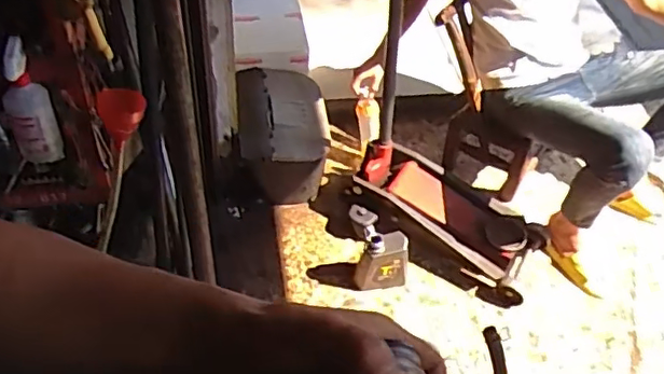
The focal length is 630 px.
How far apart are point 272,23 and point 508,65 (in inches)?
26.99

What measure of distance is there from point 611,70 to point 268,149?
0.90 meters

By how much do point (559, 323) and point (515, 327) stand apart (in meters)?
0.12

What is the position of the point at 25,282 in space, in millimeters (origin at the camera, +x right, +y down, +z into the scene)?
(-179, 56, 365)

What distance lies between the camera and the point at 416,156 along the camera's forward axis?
68.04 inches

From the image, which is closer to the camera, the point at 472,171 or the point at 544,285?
the point at 544,285

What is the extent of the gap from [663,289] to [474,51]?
80.1 centimetres

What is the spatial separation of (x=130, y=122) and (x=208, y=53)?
448 mm

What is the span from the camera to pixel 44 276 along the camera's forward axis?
371 mm

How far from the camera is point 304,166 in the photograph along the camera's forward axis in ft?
5.43

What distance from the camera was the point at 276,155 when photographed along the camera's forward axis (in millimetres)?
1620

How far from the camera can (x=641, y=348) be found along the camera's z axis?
1.57m

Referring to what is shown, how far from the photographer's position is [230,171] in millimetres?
1704

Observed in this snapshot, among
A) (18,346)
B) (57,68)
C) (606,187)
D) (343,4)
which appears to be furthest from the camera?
(343,4)

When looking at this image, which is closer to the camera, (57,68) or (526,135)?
(57,68)

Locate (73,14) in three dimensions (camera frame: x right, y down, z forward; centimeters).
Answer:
(-36.7, -24.5, 89.0)

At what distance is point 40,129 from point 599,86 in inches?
51.56

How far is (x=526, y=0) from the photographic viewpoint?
156.9 cm

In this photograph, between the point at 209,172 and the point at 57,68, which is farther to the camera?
the point at 209,172

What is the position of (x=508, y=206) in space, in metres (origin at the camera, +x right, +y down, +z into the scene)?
(0.502, 0.055, 1.799)

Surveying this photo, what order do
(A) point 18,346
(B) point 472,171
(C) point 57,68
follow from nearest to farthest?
(A) point 18,346, (C) point 57,68, (B) point 472,171

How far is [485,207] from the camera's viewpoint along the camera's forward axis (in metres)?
1.66

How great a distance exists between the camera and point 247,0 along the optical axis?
1903mm
